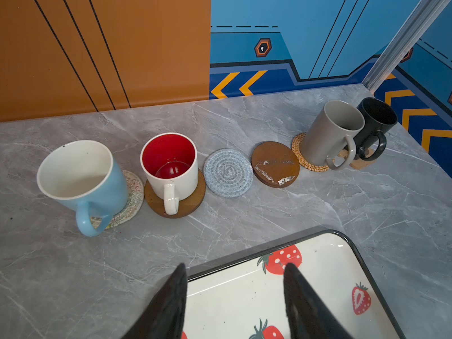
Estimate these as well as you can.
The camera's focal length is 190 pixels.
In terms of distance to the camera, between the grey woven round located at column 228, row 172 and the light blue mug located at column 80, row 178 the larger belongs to the grey woven round.
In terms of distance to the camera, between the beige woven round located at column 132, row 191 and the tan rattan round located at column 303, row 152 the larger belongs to the tan rattan round.
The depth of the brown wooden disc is 13.6 inches.
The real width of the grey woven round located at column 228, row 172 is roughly 4.0 inches.
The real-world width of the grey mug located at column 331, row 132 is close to 3.6 inches.
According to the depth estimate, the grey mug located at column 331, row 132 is 14.0 inches from the camera.
